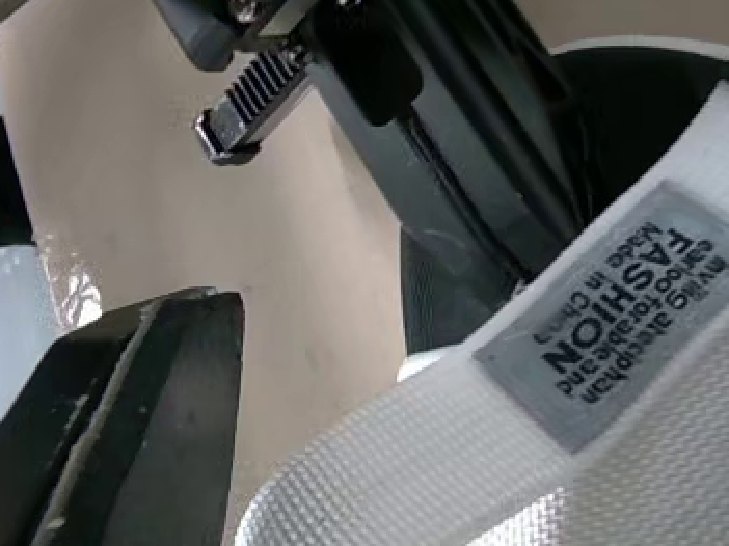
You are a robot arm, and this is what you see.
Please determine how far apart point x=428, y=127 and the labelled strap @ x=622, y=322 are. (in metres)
~0.045 metres

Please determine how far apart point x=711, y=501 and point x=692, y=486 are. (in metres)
~0.003 metres

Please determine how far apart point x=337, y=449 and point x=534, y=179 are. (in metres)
~0.048 metres

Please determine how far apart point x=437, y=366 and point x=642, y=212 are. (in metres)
~0.032 metres

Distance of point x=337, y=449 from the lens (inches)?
~3.7 inches

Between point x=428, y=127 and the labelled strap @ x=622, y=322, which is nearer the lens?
the labelled strap @ x=622, y=322

